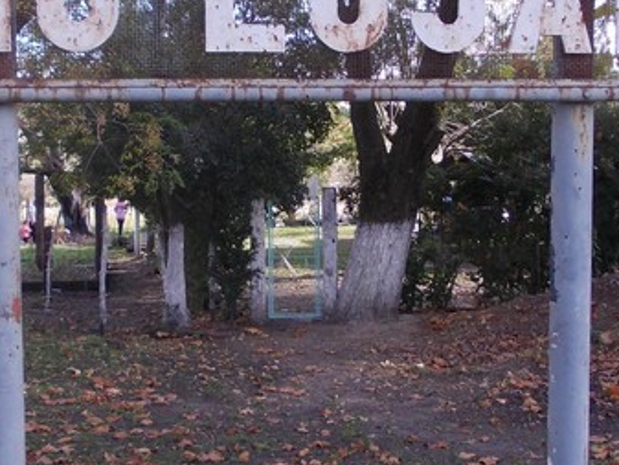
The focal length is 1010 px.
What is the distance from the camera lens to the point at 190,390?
9441mm

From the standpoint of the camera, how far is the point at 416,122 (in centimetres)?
1365

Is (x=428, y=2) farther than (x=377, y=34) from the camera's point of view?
Yes

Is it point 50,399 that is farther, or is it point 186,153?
point 186,153

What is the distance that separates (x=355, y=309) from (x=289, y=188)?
2.01m

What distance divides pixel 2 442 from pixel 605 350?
782 centimetres

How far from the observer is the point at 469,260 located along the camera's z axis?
1556cm

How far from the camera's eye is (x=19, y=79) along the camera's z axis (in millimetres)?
3501

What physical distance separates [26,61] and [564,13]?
237cm

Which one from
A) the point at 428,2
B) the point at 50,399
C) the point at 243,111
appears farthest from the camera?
the point at 243,111

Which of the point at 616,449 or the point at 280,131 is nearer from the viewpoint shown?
the point at 616,449

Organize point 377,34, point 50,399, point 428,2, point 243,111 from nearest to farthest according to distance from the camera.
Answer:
point 377,34 → point 50,399 → point 428,2 → point 243,111

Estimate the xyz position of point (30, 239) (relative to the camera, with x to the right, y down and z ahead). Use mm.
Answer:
(-6912, 178, 24677)

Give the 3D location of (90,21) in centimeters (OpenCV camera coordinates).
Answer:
(-75, -72, 341)

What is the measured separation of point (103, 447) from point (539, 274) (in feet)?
31.9

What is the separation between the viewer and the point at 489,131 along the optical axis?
1570 centimetres

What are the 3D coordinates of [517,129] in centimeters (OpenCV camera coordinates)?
(309, -154, 1519)

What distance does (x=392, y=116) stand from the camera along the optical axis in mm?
19541

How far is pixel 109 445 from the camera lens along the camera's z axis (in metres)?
7.08

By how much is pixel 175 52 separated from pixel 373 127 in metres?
10.5

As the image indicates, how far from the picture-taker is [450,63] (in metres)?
4.12

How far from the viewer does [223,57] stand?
3.64 m

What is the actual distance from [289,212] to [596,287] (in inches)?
187
